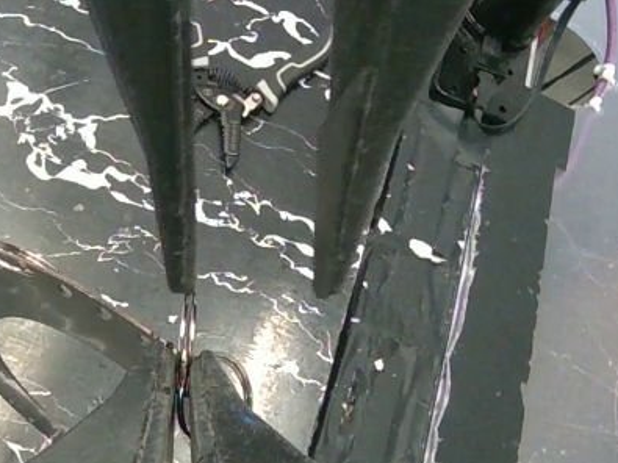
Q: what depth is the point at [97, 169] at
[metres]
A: About 0.405 m.
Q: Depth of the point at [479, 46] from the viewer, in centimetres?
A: About 56.3 cm.
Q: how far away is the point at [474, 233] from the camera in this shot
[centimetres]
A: About 48.5 cm.
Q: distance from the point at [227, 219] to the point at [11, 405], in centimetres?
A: About 17.0 cm.
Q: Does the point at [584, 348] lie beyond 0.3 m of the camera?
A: Yes.
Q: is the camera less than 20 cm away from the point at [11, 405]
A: No.
